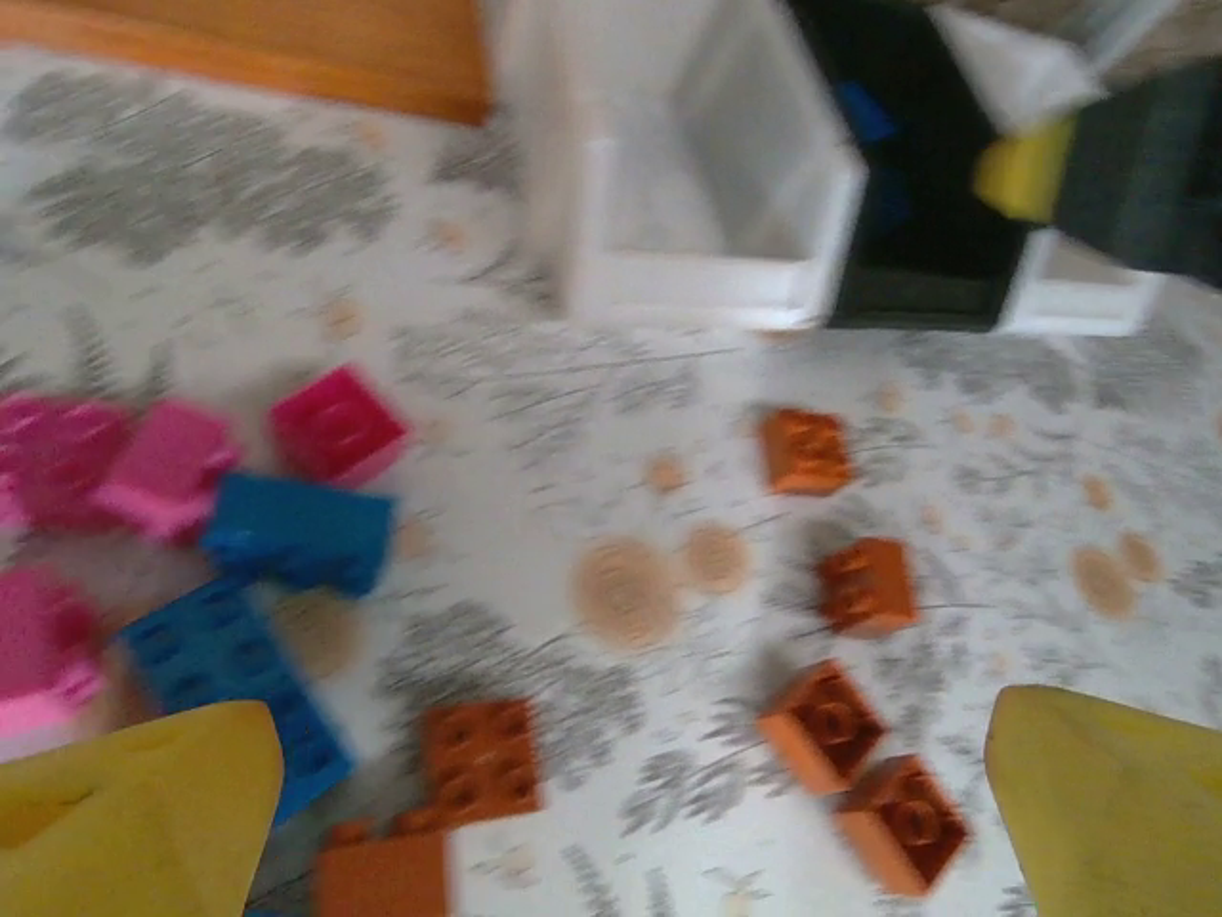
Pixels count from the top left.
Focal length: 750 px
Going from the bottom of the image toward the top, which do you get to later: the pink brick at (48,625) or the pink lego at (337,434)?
the pink lego

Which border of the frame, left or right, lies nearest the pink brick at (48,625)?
left

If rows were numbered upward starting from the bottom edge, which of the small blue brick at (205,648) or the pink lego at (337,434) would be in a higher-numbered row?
the pink lego

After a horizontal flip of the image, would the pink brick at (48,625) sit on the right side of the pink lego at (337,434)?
yes

